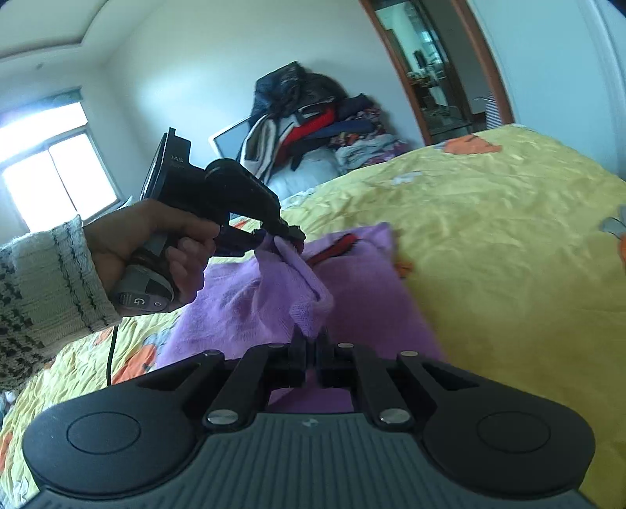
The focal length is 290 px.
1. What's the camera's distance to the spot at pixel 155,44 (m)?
The estimated depth of the spot at pixel 155,44 from the camera is 2.125 meters.
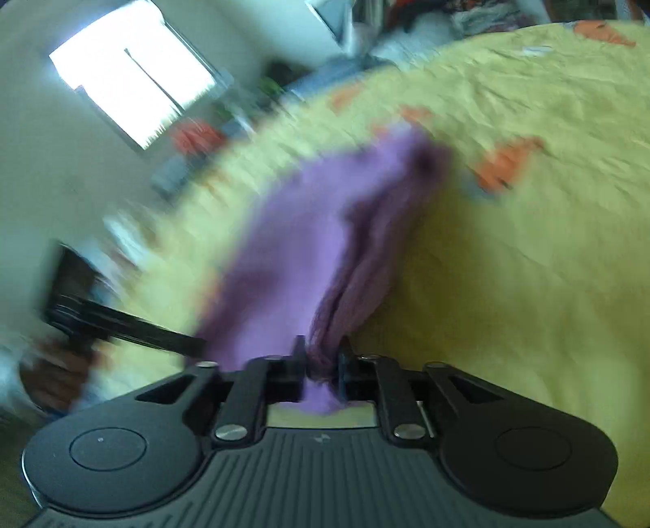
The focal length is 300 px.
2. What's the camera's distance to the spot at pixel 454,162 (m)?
The estimated depth of the spot at pixel 454,162 from the camera is 0.252 meters.
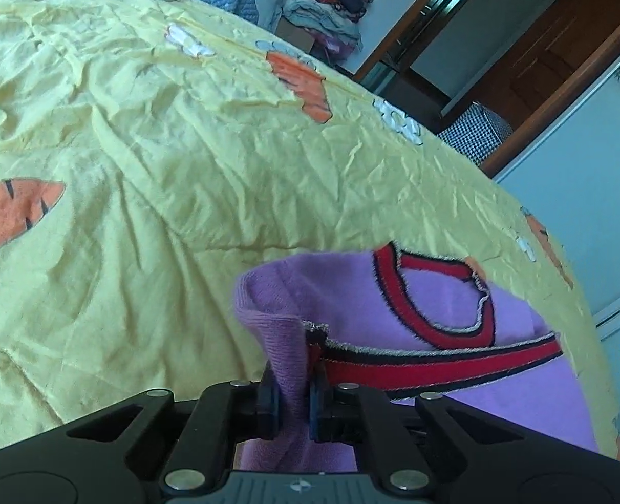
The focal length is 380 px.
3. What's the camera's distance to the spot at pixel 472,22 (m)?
The estimated depth of the spot at pixel 472,22 from the camera is 3.209 meters.
